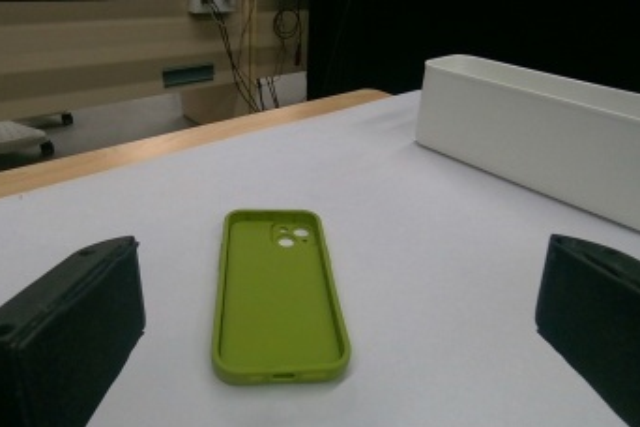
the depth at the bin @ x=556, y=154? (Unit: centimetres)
38.0 centimetres
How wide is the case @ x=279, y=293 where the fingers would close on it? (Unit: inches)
3.0 inches
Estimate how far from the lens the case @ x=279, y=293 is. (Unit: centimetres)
26.7 centimetres
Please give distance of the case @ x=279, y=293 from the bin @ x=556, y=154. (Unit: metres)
0.301 metres
